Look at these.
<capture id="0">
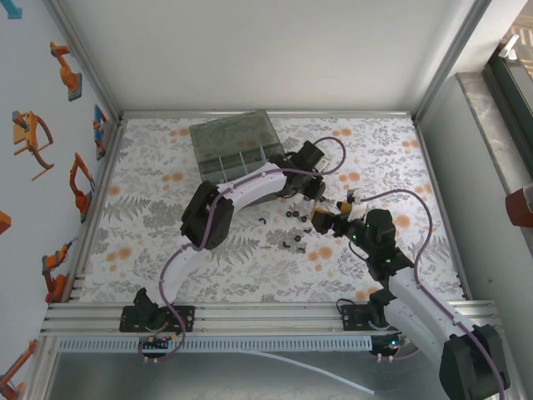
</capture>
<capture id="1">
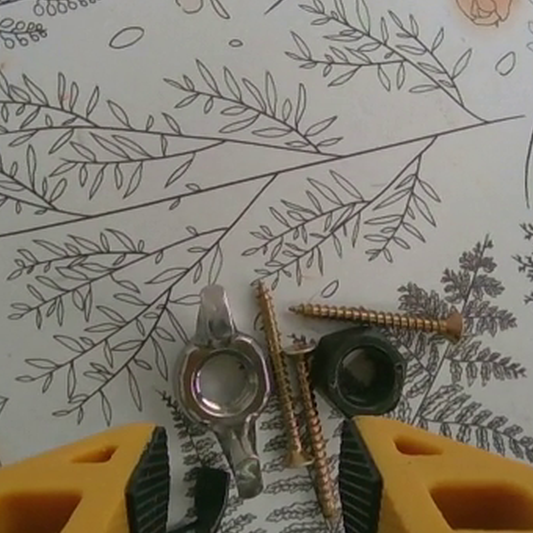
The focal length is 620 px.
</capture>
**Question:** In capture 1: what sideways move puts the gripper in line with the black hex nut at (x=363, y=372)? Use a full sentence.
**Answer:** The side-to-side move that centers the gripper on the black hex nut at (x=363, y=372) is 25 mm to the right.

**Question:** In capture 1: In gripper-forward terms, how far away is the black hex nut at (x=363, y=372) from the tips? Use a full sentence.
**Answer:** Ignoring sideways offset, the black hex nut at (x=363, y=372) is ahead of the fingertips along the approach axis by 41 mm.

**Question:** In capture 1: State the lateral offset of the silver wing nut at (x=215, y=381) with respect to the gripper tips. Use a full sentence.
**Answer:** The side-to-side move that centers the gripper on the silver wing nut at (x=215, y=381) is 8 mm to the left.

